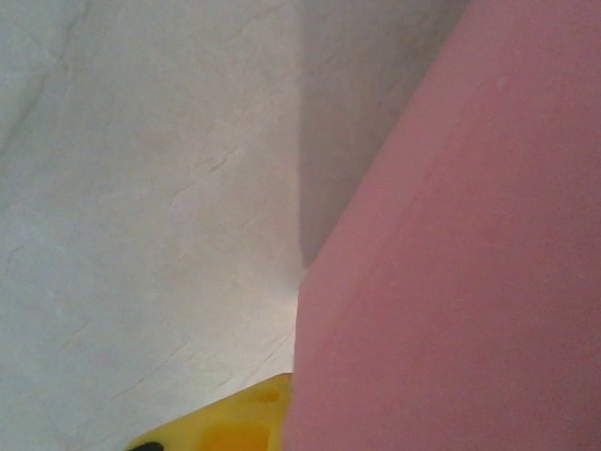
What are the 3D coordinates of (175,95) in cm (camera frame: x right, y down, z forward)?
(-5.3, -5.5, 18.1)

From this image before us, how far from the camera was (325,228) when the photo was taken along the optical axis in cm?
19.9

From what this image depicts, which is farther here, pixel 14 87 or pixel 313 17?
pixel 313 17

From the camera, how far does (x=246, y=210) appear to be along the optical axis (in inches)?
7.52

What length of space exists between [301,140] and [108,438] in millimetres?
159

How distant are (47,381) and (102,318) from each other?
36 millimetres

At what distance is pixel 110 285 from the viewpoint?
7.16 inches

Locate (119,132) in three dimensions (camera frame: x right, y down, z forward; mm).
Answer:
(-76, -39, 178)

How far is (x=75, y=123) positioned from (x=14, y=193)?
0.038 metres

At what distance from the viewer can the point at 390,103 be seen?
20.0cm

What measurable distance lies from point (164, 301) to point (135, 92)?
0.090m

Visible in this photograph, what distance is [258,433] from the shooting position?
69mm

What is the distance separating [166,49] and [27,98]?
2.31 inches

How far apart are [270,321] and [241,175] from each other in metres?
0.068

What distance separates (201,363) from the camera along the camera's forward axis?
192 mm

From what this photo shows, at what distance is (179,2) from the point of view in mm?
179

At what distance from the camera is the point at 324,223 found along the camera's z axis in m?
0.198

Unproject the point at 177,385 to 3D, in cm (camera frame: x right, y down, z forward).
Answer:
(-5.6, 7.2, 19.1)

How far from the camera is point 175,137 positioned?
18.3 cm
